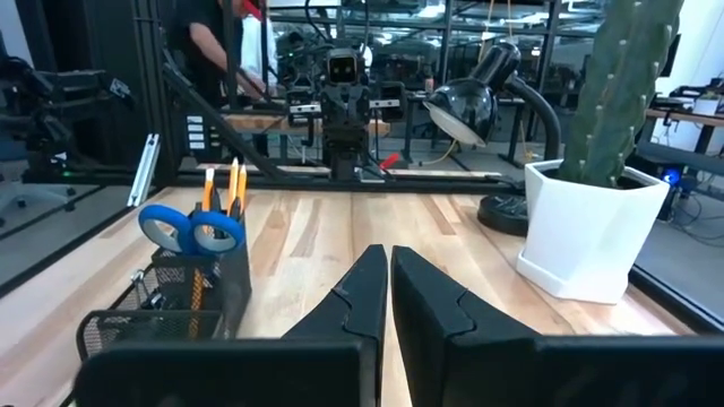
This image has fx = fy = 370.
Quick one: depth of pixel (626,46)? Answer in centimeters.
35 cm
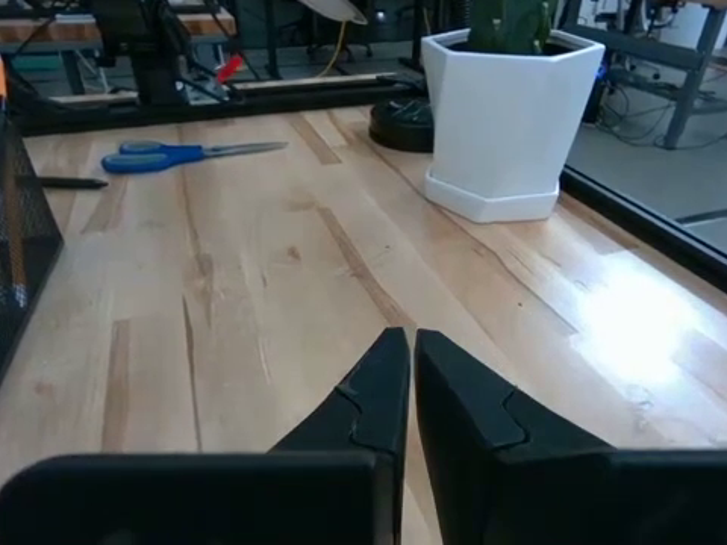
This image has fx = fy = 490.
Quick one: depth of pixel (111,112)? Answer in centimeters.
63 cm
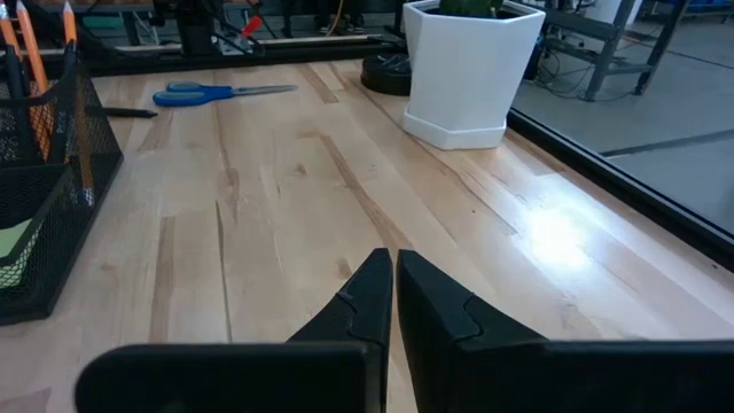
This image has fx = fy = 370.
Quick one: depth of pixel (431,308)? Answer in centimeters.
7 cm
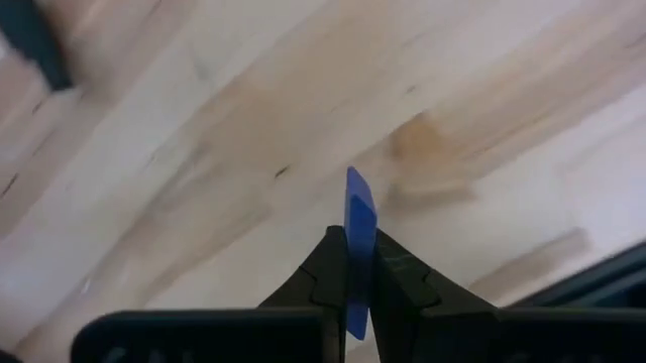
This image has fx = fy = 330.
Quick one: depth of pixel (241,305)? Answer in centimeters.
14 cm
